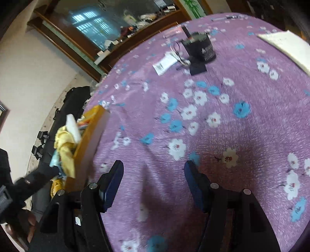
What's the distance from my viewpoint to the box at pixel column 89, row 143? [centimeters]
24.5 centimeters
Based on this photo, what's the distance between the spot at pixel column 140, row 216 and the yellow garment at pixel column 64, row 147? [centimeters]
20.8 centimeters
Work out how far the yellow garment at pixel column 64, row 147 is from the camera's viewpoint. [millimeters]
204 millimeters
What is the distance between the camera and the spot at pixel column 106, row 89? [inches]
18.6 inches
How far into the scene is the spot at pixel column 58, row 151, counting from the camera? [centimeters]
20.0 centimeters
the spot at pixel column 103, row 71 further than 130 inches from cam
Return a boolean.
False
